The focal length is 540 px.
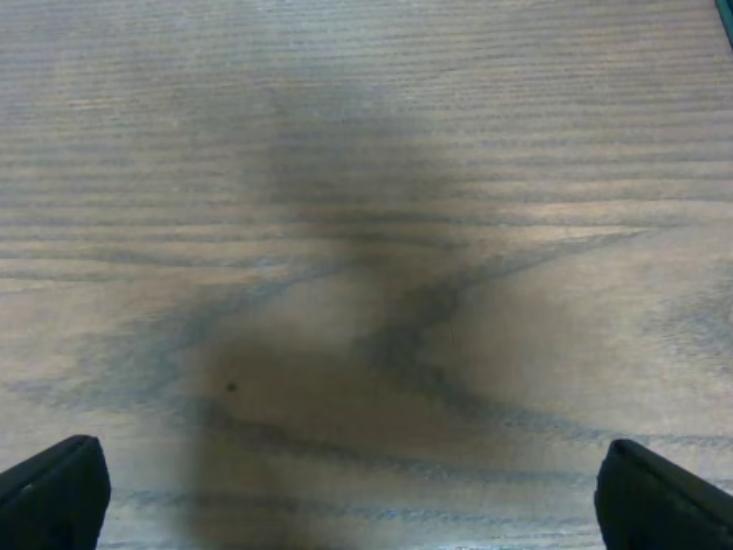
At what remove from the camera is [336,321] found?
0.191 metres

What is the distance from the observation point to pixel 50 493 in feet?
0.255

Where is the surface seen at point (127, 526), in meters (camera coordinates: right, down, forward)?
(-0.077, 0.081, 0.169)

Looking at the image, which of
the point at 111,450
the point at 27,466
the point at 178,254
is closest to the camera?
the point at 27,466

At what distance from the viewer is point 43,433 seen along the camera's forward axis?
0.583 ft

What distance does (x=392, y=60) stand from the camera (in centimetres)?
22.6

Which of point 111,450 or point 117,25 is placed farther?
point 117,25

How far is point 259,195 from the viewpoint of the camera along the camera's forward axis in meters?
0.206

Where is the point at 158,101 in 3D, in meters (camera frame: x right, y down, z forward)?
(-0.086, -0.072, 0.219)

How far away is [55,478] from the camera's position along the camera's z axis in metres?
0.079

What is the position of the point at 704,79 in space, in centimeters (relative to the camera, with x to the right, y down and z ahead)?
(13.8, -8.0, 22.2)

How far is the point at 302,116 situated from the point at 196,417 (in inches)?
4.85

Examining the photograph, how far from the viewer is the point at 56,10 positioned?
0.235m

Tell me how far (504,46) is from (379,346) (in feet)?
0.455

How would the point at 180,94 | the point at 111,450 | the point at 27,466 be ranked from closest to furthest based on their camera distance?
1. the point at 27,466
2. the point at 111,450
3. the point at 180,94

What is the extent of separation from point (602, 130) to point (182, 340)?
180 mm

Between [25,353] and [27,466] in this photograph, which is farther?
[25,353]

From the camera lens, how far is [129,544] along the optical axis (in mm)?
168

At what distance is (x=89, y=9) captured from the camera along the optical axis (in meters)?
0.235

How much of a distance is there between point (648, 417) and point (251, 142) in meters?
0.176

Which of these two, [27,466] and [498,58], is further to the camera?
[498,58]
